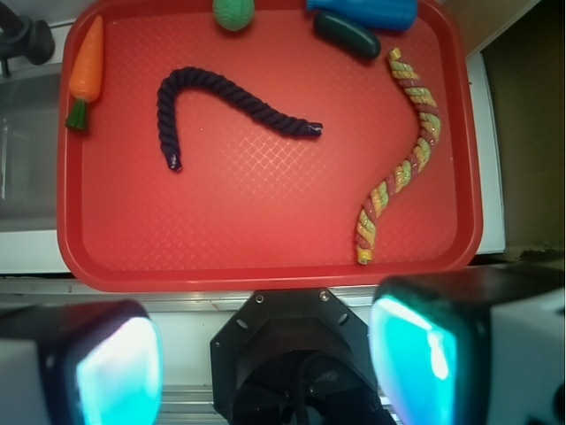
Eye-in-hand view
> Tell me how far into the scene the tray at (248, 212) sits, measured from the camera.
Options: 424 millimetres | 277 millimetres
277 millimetres
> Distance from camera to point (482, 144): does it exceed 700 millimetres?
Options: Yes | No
No
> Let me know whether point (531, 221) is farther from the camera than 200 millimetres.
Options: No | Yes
Yes
